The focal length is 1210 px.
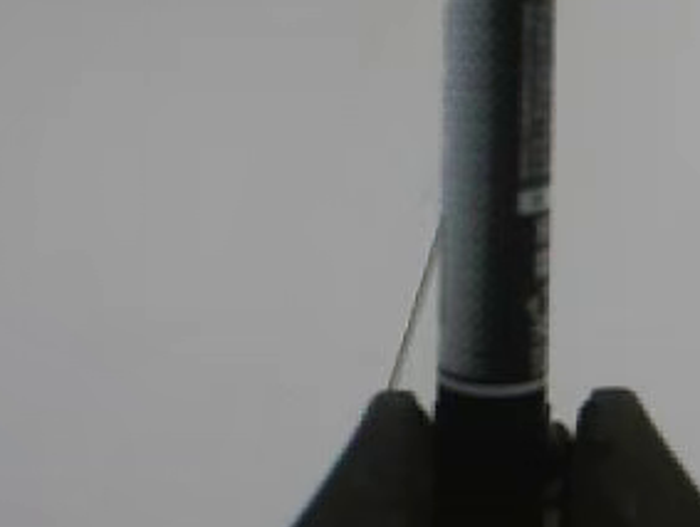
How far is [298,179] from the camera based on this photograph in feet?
1.039

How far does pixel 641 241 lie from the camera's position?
46.6 centimetres

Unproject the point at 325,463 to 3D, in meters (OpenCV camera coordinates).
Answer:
(-0.007, 0.060, 0.371)

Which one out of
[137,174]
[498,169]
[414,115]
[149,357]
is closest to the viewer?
[498,169]

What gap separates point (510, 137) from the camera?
0.102 m

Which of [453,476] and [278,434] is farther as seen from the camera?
[278,434]

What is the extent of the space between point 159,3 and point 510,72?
0.589 ft

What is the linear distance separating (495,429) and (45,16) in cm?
17.4

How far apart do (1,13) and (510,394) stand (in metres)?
0.171

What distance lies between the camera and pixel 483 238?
104 millimetres

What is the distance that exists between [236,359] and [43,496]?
5.7 centimetres

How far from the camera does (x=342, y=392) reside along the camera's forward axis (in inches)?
14.31

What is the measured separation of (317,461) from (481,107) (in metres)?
0.275

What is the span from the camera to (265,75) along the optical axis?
296mm

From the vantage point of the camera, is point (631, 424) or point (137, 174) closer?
point (631, 424)

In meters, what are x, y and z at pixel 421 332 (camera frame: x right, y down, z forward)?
(0.022, 0.021, 0.377)

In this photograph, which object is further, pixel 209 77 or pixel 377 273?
pixel 377 273

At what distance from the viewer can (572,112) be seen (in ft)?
1.323

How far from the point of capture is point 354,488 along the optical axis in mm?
98

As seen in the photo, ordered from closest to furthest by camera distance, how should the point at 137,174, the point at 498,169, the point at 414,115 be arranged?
1. the point at 498,169
2. the point at 137,174
3. the point at 414,115

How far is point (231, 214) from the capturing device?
1.002ft

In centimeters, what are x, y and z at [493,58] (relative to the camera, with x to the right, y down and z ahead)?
(1.2, -1.7, 10.1)
